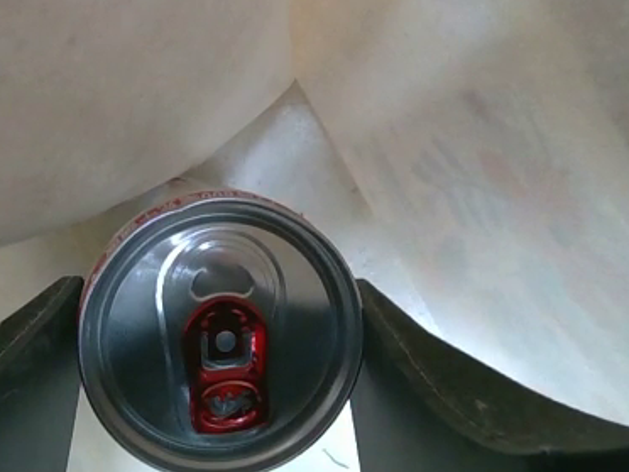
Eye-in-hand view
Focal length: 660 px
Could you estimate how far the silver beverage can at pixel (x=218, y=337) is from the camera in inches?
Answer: ~4.7 inches
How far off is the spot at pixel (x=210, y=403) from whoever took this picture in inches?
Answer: ~4.7 inches
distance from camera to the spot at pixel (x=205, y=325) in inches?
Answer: ~4.7 inches
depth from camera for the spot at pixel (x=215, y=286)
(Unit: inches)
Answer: ~4.8 inches
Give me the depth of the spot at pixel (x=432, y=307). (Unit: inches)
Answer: ~9.7 inches
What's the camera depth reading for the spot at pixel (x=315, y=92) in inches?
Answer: ~8.8 inches
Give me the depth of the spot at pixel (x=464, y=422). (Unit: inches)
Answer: ~2.8 inches
